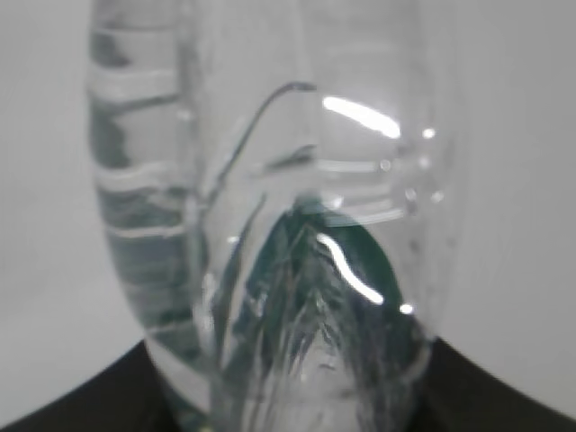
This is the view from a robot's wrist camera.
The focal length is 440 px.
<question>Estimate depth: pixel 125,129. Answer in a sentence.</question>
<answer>Looking through the camera, pixel 125,129 is about 31.5 centimetres away.</answer>
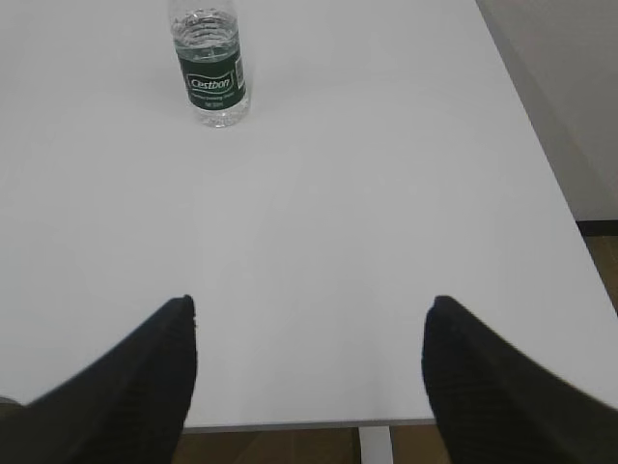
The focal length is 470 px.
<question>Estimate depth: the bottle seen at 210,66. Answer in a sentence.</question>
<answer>Looking through the camera, the bottle seen at 210,66 is about 40.0 centimetres away.</answer>
